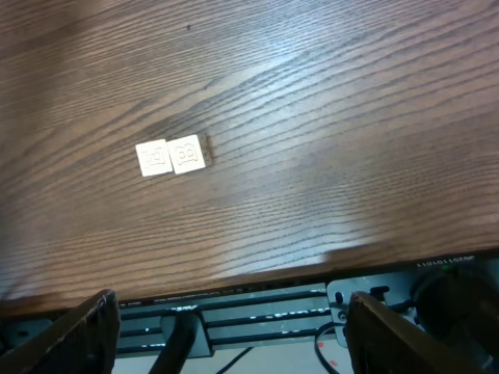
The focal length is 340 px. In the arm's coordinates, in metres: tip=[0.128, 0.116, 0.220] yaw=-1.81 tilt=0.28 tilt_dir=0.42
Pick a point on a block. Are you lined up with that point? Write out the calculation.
Block: at (152, 151)
Going straight down, the gripper lands at: (274, 171)
Offset right in the image ≈ -0.110 m
Offset up in the image ≈ 0.020 m
Image right, in the arm's axes = (cos(yaw), sin(yaw)) = (cos(-1.81), sin(-1.81)) = (-0.237, -0.972)
Image up, in the arm's axes = (-sin(yaw), cos(yaw)) = (0.972, -0.237)
Move = offset right × image right + offset up × image up = -0.110 × (-0.237, -0.972) + 0.020 × (0.972, -0.237) = (0.046, 0.102) m
Target = tip + move = (0.128, 0.116) + (0.046, 0.102) = (0.174, 0.218) m
Distance to move = √(0.046² + 0.102²) = 0.112 m
Lined up (within 0.02 m)? 0.112 ≥ 0.02, so no
